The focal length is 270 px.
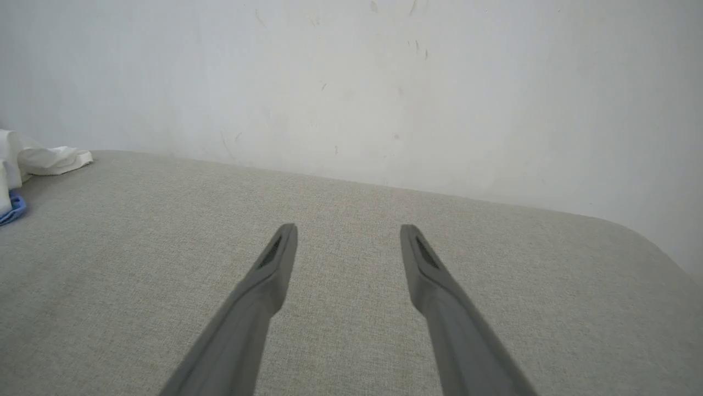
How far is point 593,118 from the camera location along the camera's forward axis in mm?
470

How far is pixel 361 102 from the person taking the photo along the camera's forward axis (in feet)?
1.721

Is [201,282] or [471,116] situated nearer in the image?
[201,282]

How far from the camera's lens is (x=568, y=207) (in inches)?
22.83

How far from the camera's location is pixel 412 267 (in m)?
0.090

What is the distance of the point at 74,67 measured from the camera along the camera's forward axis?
578 millimetres

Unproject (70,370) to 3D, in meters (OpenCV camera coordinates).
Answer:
(-0.210, 0.129, 0.190)

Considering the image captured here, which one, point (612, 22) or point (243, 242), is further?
point (612, 22)

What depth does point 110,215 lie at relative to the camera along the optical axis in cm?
32.9

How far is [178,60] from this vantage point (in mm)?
534

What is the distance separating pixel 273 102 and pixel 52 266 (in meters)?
0.422

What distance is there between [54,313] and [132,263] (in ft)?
0.226

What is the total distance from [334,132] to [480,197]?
352 millimetres

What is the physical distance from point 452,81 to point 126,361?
55.6cm

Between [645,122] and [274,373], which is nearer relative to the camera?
[274,373]

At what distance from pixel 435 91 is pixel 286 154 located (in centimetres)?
34.0

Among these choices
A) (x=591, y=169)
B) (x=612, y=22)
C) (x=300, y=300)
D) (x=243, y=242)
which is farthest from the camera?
(x=591, y=169)

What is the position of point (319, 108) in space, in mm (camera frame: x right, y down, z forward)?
(-60, -179, 545)

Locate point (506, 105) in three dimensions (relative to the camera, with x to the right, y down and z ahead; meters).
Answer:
(0.282, -0.167, 0.485)

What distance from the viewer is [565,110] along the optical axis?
47.1 cm

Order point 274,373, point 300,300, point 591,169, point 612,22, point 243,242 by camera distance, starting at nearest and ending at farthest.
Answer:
point 274,373 → point 300,300 → point 243,242 → point 612,22 → point 591,169

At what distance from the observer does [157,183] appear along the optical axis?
40.4 centimetres

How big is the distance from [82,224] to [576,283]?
58.3 centimetres
